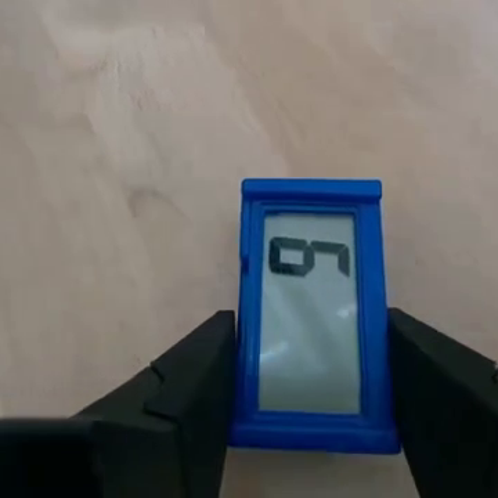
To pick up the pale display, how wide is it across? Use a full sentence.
Width-wise, the pale display comes in at 21mm.
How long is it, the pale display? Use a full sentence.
The actual length of the pale display is close to 43mm.
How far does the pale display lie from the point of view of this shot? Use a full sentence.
From the lens, the pale display is about 92mm away.
